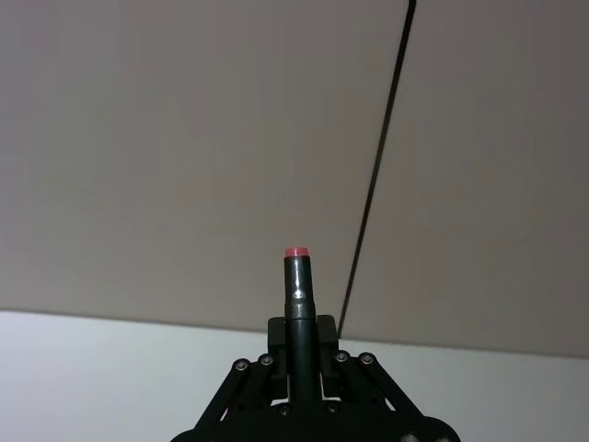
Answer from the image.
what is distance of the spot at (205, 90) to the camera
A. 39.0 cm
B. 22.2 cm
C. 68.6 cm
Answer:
B. 22.2 cm
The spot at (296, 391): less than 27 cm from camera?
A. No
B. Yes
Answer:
B. Yes
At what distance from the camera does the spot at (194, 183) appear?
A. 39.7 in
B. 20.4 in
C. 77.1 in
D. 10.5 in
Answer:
D. 10.5 in
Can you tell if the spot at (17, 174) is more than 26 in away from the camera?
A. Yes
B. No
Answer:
B. No
